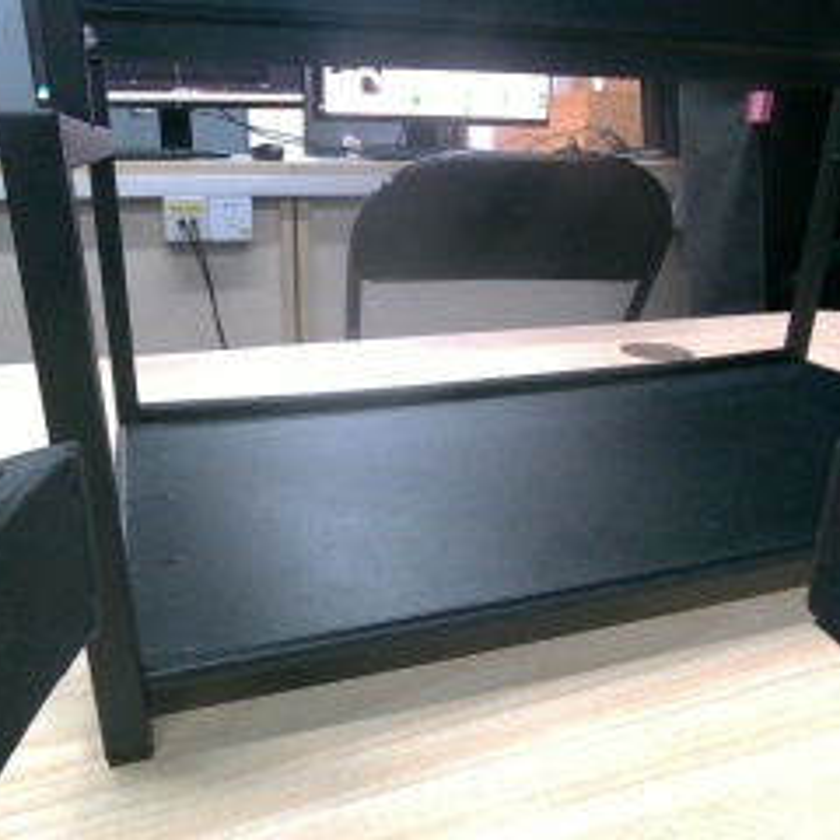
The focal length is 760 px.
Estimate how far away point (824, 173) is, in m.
0.50
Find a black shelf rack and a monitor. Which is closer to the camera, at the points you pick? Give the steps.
Black shelf rack: pixel (344, 533), depth ≈ 27.9 cm
Monitor: pixel (435, 99), depth ≈ 184.3 cm
Depths: 27.9 < 184.3
Closer: black shelf rack
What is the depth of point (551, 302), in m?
1.75
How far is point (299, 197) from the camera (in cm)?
155.2
